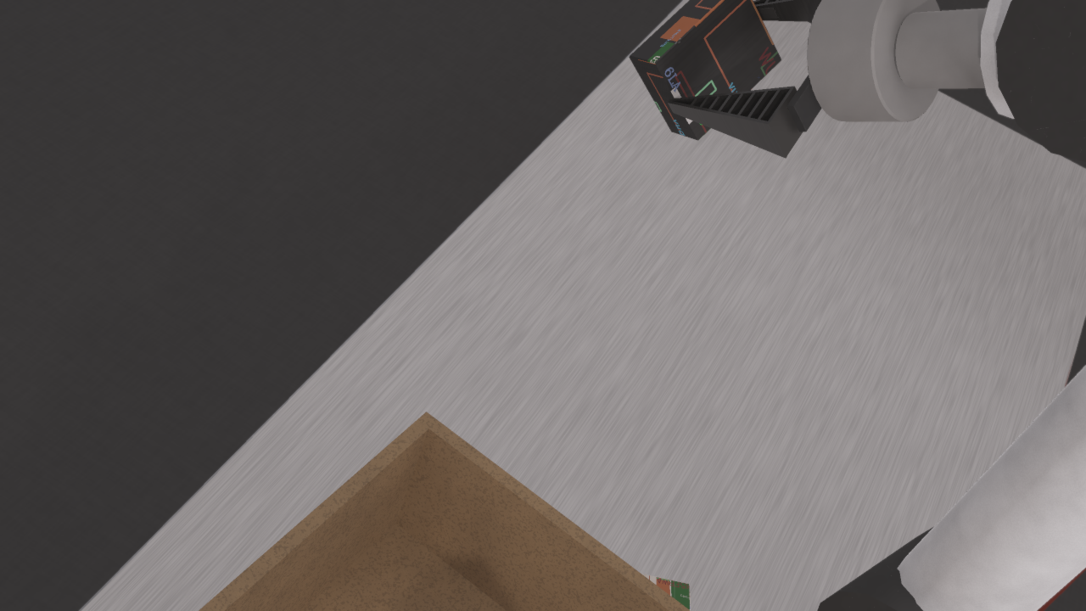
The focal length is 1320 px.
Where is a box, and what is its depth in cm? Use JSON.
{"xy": [704, 56], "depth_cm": 87.4}
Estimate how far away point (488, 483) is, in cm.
91.3
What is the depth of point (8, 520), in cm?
181.5
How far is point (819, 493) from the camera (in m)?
1.151
